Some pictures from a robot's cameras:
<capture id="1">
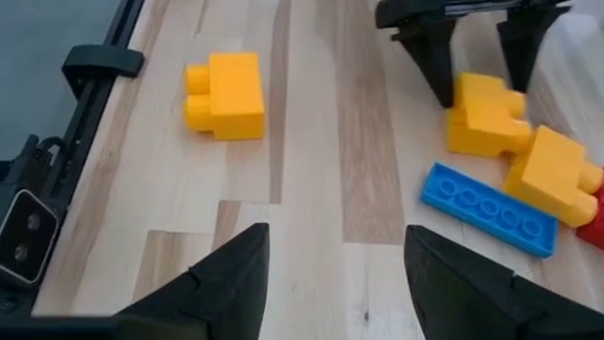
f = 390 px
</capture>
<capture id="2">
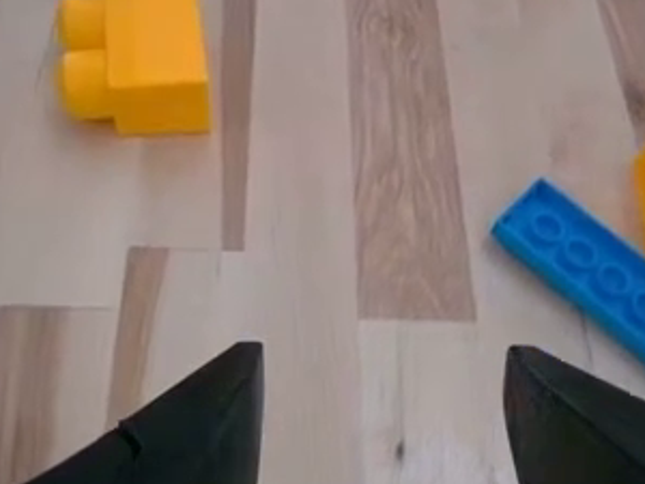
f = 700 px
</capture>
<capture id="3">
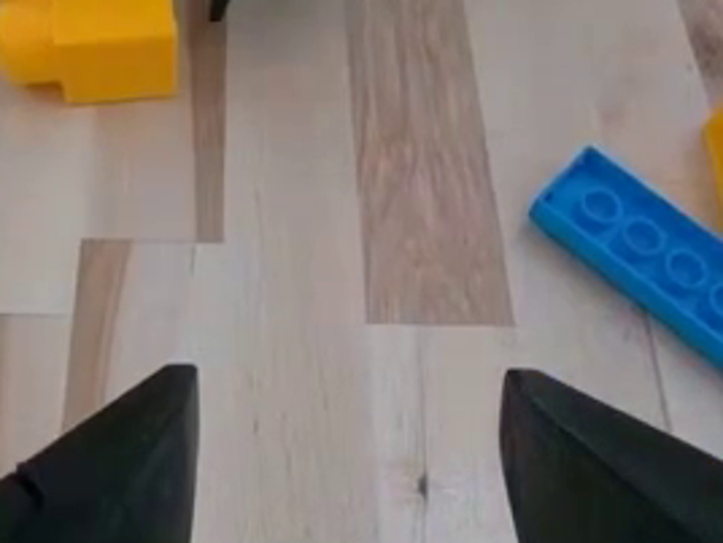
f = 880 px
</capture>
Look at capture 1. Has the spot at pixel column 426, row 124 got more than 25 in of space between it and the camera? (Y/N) N
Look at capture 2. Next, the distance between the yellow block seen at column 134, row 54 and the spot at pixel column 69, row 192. 2.3 in
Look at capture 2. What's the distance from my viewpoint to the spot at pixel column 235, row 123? 11.8 in
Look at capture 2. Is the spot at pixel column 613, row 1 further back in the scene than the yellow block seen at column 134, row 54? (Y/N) Y
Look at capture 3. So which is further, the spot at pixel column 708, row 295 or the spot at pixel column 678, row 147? the spot at pixel column 678, row 147
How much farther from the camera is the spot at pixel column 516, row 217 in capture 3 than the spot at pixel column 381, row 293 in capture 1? 1.7 in
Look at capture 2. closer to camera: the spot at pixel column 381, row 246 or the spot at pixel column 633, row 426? the spot at pixel column 633, row 426
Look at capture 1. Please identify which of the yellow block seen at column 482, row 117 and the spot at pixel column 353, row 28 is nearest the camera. the yellow block seen at column 482, row 117
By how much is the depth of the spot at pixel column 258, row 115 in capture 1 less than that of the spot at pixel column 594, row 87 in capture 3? 1.8 in
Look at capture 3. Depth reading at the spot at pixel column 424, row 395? 10.3 in
